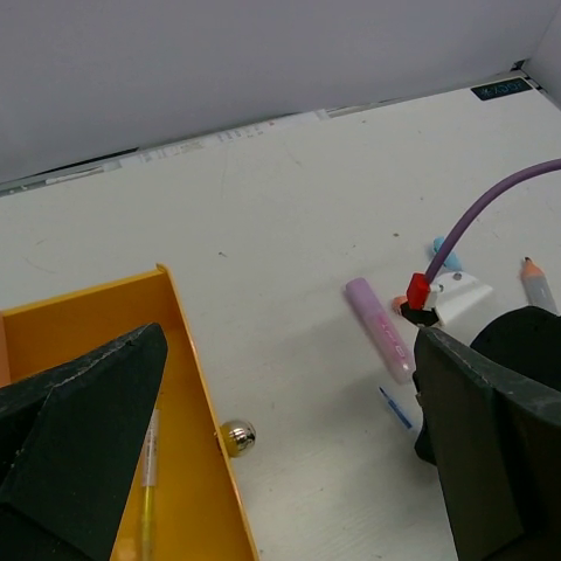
Prompt: Distance of the yellow pen @ (147, 491) from the gripper fingertips in centimetres?
Response: 20.4

Prompt: Distance of the pink marker @ (381, 330) from the gripper fingertips in centimetres?
Response: 32.3

